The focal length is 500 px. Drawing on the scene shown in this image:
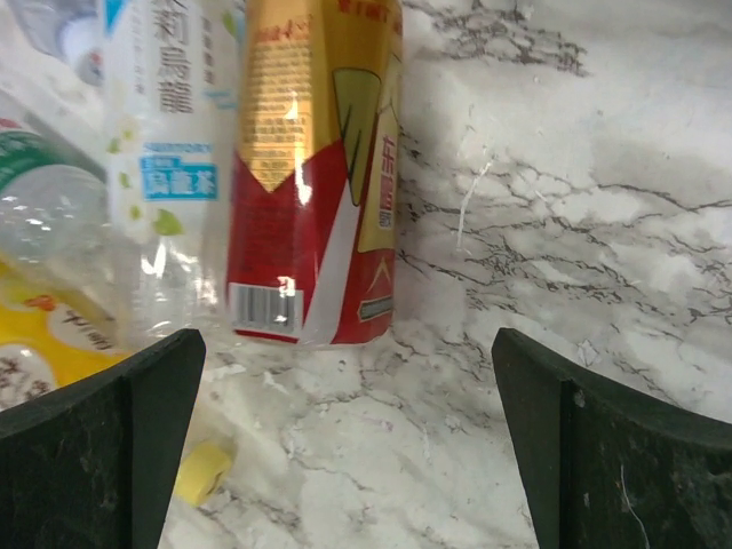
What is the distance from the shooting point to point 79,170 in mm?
272

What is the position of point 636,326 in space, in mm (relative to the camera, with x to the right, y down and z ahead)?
(111, 21, 202)

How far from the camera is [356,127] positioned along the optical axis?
184 millimetres

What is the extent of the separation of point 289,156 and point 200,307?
0.080 m

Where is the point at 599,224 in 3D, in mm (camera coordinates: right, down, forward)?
(97, -21, 204)

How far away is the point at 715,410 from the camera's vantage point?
0.193m

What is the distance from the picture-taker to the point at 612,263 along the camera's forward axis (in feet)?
0.668

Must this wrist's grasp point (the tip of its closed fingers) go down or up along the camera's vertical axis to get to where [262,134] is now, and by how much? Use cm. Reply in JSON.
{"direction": "up", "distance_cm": 7.2}

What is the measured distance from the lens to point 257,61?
18.6 cm

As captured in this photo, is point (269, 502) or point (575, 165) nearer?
point (575, 165)

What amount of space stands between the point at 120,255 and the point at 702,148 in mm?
245

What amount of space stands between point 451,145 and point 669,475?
18.2cm

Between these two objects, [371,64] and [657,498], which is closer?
[657,498]

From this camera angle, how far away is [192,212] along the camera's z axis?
0.703 feet

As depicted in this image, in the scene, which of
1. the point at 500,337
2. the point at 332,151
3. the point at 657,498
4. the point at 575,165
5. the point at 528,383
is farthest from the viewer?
the point at 575,165

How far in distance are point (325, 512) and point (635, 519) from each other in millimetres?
218

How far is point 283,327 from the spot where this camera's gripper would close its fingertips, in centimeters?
4.3

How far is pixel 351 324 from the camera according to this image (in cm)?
18.9

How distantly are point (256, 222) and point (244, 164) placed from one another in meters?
0.023

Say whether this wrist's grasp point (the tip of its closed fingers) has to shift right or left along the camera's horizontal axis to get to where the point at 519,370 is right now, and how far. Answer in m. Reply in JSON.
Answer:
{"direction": "right", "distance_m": 0.045}

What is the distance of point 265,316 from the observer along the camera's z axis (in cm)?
18.7

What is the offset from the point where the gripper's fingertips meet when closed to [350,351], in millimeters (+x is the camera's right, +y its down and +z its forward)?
(-1, 20, 101)

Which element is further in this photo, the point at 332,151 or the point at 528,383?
the point at 332,151

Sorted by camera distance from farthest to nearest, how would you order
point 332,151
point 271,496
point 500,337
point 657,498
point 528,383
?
point 271,496
point 332,151
point 500,337
point 528,383
point 657,498

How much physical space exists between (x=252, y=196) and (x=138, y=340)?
0.293 ft

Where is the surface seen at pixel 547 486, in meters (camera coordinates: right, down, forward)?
(0.040, 0.046, 0.107)

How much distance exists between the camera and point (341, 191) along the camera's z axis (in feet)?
0.597
